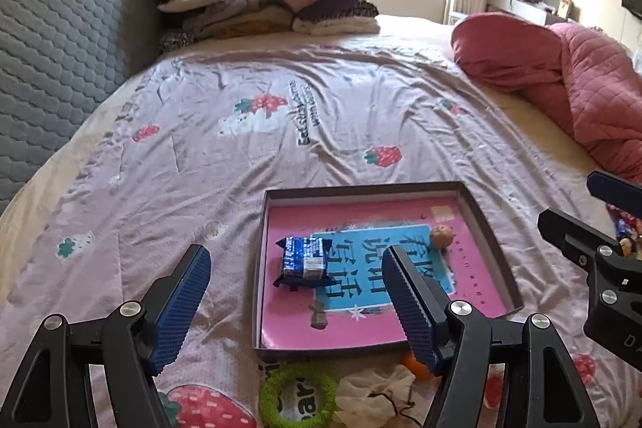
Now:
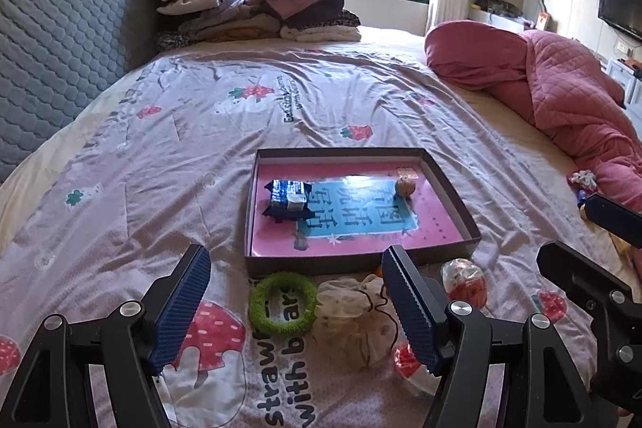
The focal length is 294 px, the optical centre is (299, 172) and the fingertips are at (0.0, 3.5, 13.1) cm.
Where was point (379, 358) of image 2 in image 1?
out of view
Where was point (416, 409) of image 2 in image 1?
out of view
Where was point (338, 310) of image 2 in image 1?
[358, 419]
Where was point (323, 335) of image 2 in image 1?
out of view
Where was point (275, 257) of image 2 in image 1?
[289, 339]
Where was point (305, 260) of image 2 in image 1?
[324, 346]
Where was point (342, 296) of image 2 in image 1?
[363, 402]
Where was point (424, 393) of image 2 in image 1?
out of view
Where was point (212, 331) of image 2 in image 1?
[221, 424]
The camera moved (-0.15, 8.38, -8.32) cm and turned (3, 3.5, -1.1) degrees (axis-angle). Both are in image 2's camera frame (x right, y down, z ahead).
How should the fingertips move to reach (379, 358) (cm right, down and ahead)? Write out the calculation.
Same point in image 1: out of view, so can't triangulate
Depth by eye ≈ 23.0 cm
Right of the camera ≈ 7.6 cm
Down from the camera ≈ 17.7 cm
Offset = (right, down, depth) − fingertips = (7.6, 17.7, 23.0) − (0.0, 3.5, 13.1) = (7.6, 14.2, 9.9) cm
Between the fingers? no
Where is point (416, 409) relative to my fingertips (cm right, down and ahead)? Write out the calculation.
Same point in image 1: out of view, so can't triangulate
Depth by eye ≈ 19.1 cm
Right of the camera ≈ 11.0 cm
Down from the camera ≈ 22.3 cm
Offset = (right, down, depth) − fingertips = (11.0, 22.3, 19.1) − (0.0, 3.5, 13.1) = (11.0, 18.8, 6.0) cm
Between the fingers? no
